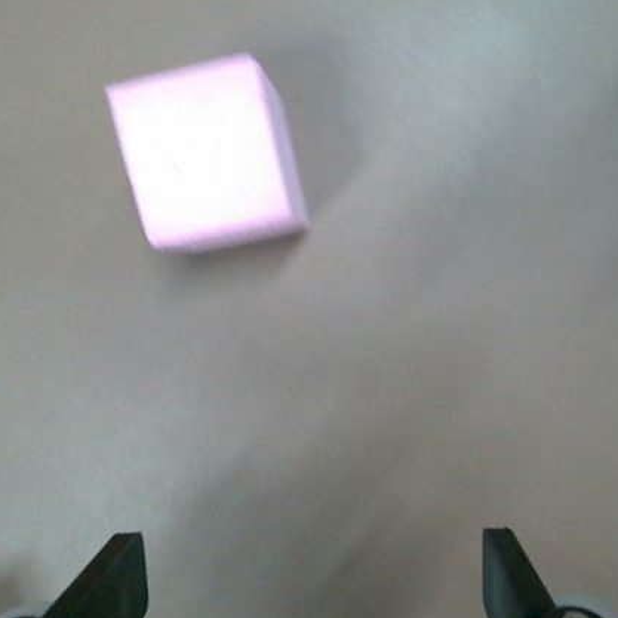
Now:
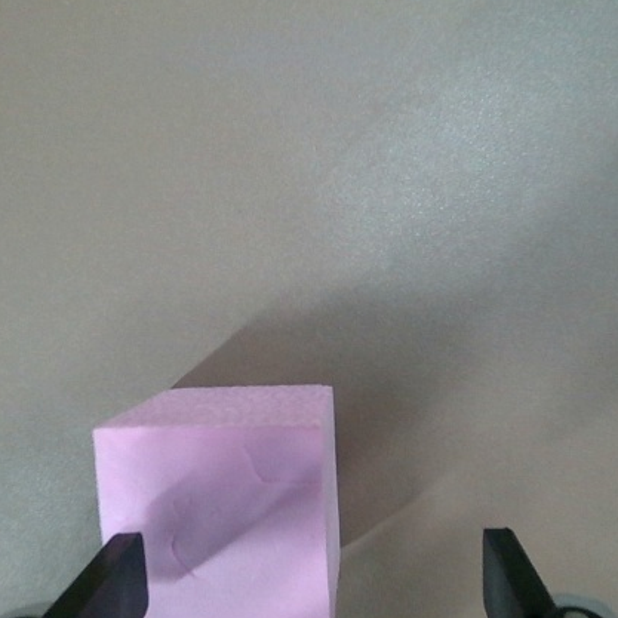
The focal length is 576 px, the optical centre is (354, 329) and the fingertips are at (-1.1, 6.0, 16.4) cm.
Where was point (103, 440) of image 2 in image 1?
[118, 99]
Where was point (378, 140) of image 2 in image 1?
out of view
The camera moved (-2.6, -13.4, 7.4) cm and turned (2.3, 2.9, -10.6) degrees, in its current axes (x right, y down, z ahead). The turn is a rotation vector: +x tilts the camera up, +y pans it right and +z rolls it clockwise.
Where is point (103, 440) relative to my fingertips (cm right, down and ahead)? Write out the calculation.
Match in image 1: (118, 99)
Lens distortion: small
Without the rotation = (118, 99) rotated by (-2.3, -2.9, 10.6) degrees = (133, 79)
Shift in y = 79 - 440 = -361 px
Pixels from centre = 79 - 329 = -250 px
Depth = (focal length · move down - pixels from centre · move ahead) / shift = (576 · (-13.4) - (-250) · 7.4) / (-361) = (-7718.4 - (-1850)) / (-361) = -5868.4 / (-361) = 16.3 cm
Right of the camera = (x - centre x) · depth / focal length = (103 - 354) · 16.3 / 576 = -7.1 cm
Down from the camera = (y - centre y) · depth / focal length = (440 - 329) · 16.3 / 576 = 3.1 cm
From the fingertips = (right, down, depth) - fingertips = (-7.1, 3.1, 16.3) - (-1.1, 6.0, 16.4) = (-6.0, -2.9, -0.1) cm
Between the fingers? no
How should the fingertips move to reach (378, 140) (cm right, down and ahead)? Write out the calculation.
Match in image 1: out of view, so can't triangulate
Estimated depth ≈ 20.0 cm
Right of the camera = (x - centre x) · depth / focal length = (378 - 354) · 20.0 / 576 = 0.8 cm
Down from the camera = (y - centre y) · depth / focal length = (140 - 329) · 20.0 / 576 = -6.6 cm
From the fingertips = (right, down, depth) - fingertips = (0.8, -6.6, 20.0) - (-1.1, 6.0, 16.4) = (1.9, -12.6, 3.6) cm
Between the fingers? no
